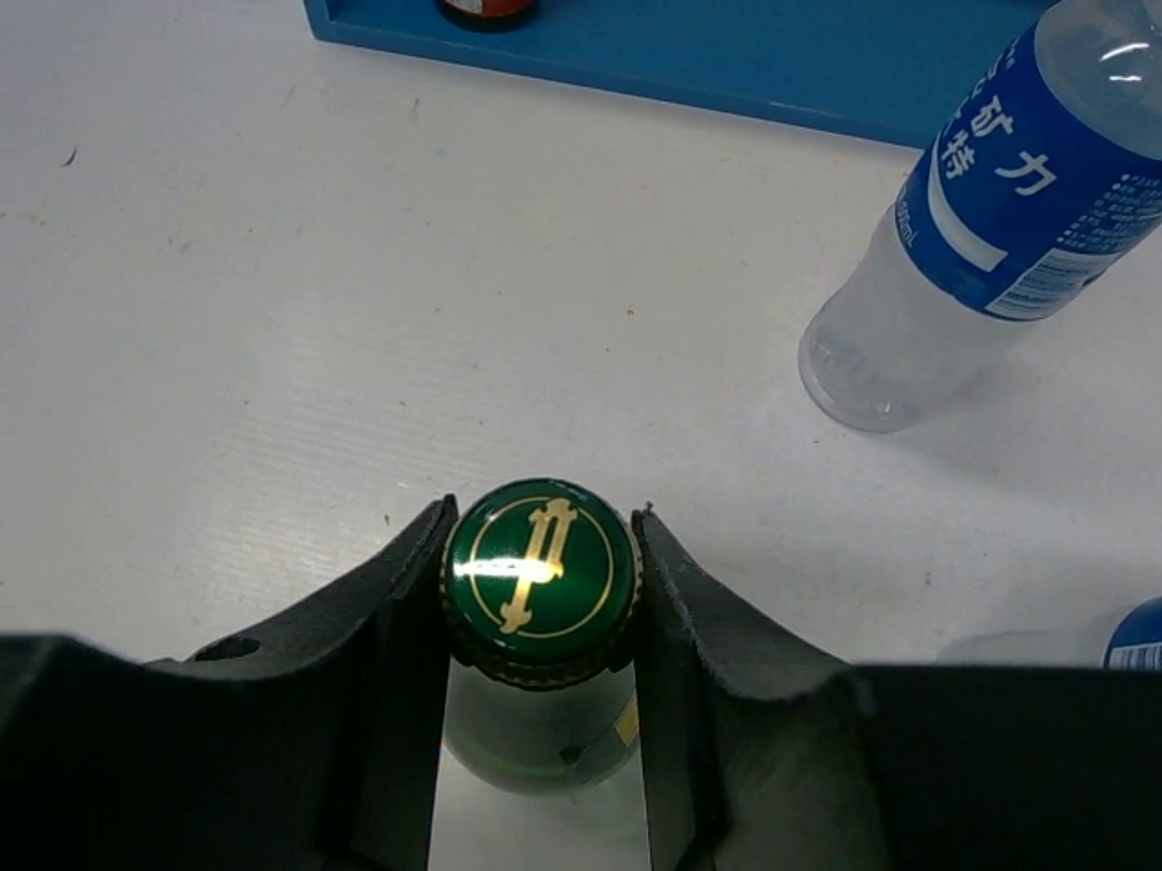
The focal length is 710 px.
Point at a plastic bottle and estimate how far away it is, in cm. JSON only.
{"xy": [1035, 189], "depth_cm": 18.7}
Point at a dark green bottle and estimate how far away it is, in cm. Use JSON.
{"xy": [541, 563], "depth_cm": 11.2}
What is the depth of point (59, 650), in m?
0.034
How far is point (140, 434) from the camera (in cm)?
28.5
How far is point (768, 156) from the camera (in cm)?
36.9
